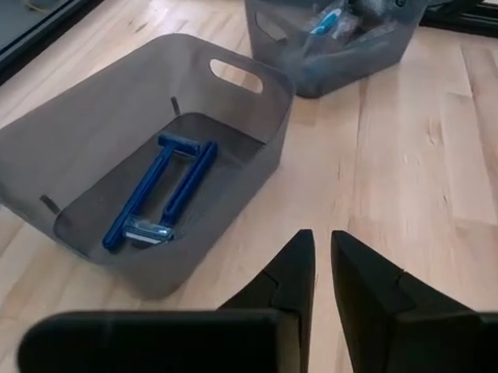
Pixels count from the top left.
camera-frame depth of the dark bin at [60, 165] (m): 0.255
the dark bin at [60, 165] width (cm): 15.1
